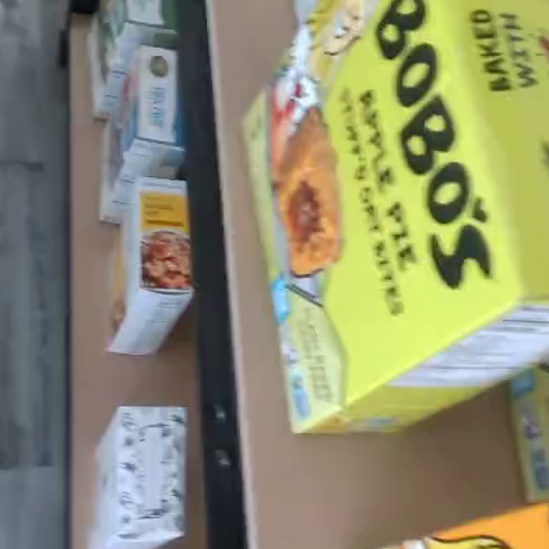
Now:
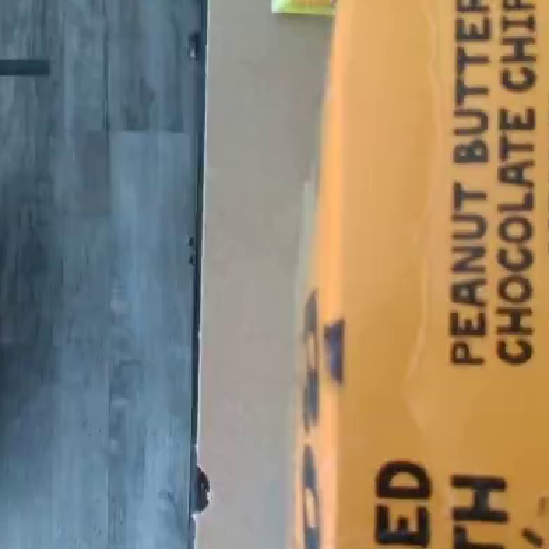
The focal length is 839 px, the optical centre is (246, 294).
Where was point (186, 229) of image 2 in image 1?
out of view
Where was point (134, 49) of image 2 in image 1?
[4, 392]
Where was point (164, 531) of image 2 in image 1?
out of view
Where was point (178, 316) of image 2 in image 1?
out of view
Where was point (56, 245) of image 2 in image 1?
out of view
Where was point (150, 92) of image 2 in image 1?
[19, 431]
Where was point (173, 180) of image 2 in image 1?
[43, 516]
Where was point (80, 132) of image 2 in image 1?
out of view
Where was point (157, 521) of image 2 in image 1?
out of view
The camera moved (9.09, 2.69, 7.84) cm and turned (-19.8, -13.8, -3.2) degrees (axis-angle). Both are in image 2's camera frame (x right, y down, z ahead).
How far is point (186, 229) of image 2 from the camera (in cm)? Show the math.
In image 1: out of view, so can't triangulate
Estimated depth ≈ 96.8 cm
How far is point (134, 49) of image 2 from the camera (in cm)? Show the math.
In image 1: (4, 392)
Lens distortion: small
Corrected for the turn = (4, 392) rotated by (19.8, 13.8, 3.2) degrees = (215, 91)
Parallax in x = 215 - 134 = 81 px
Pixels from centre = 215 - 246 = -31 px
Depth = (focal length × move right - pixels from centre × move ahead) / parallax = (839 × 9.09 - (-31) × 7.84) / 81 = (7626.51 - (-243.04)) / 81 = 7869.55 / 81 = 97.2 cm
